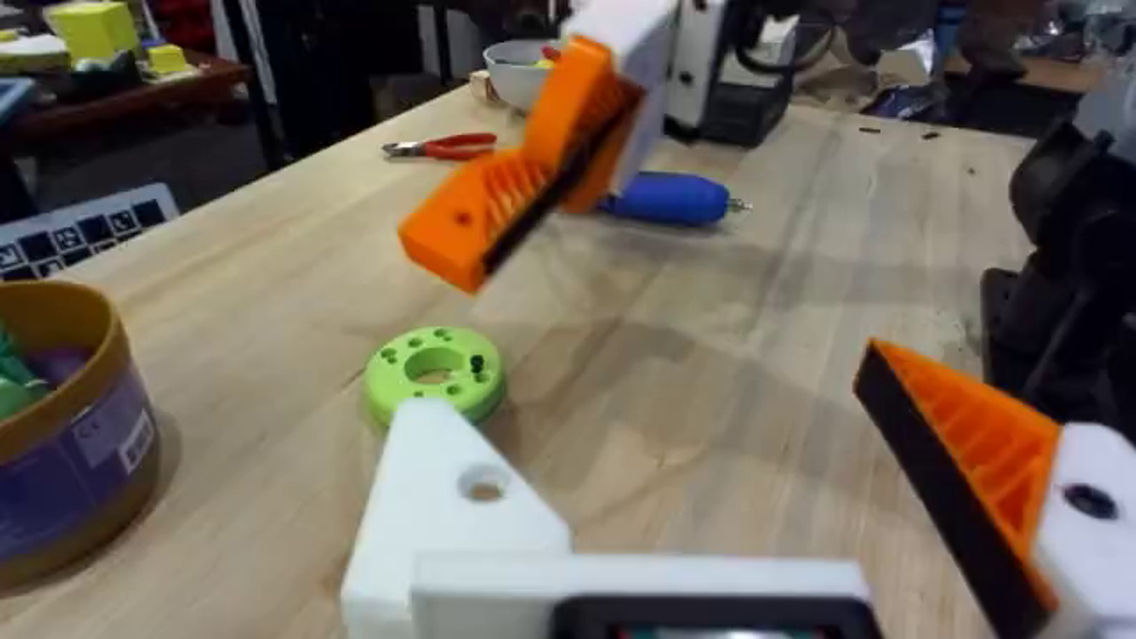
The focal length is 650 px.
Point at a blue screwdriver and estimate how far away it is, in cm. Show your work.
Pixel: (668, 197)
Edges: (672, 224), (676, 175)
Size in the image = √((676 - 672)² + (224 - 175)²) = 49 px
Real size ≈ 4.5 cm
Distance = focal length × real size / size in the image = 650 × 4.5 / 49 = 59.7 cm
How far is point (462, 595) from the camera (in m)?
0.108
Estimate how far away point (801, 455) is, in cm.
38.3
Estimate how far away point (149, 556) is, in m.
0.328
